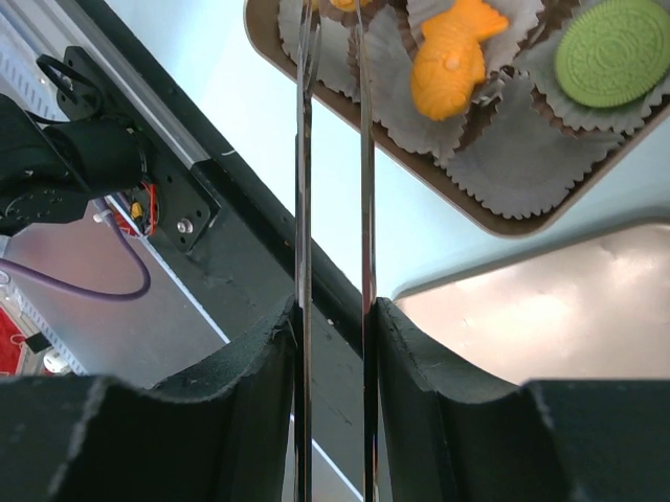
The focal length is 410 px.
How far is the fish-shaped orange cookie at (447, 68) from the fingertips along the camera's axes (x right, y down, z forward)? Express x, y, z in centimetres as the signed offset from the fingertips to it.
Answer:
(5.3, -10.6, 4.6)
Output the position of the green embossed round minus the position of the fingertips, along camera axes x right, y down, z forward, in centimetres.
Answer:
(11.9, -10.2, 2.5)
